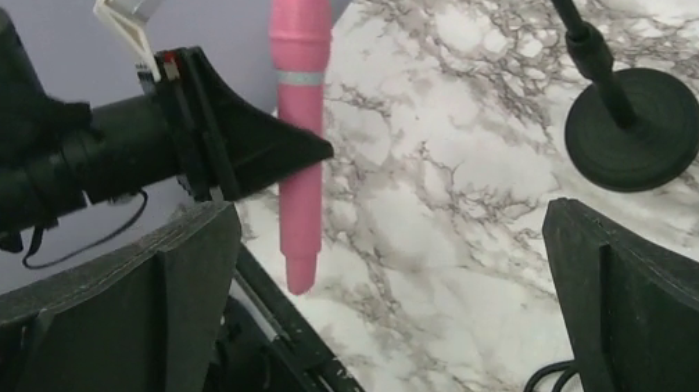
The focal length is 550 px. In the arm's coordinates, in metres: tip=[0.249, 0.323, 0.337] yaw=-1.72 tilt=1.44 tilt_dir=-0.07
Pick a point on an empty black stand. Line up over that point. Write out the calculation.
Empty black stand: at (617, 105)
Where the gripper would land: (636, 368)
Offset right in the picture ≈ 0.037 m (measured parallel to the ground, though from here the point appears left of the landing spot)
Offset up in the picture ≈ 0.177 m
Picture right, in the arm's axes = (cos(yaw), sin(yaw)) = (cos(-1.72), sin(-1.72)) = (-0.149, -0.989)
Picture up, in the arm's axes = (-sin(yaw), cos(yaw)) = (0.989, -0.149)
Move = offset right * picture right + offset up * picture up = 0.037 * (-0.149, -0.989) + 0.177 * (0.989, -0.149) = (0.170, -0.063) m
New position = tip + move = (0.249, 0.323) + (0.170, -0.063) = (0.419, 0.260) m
Distance to move = sqrt(0.170^2 + (-0.063)^2) = 0.181 m
Lined up already (within 0.02 m)? 0.181 >= 0.02, so no
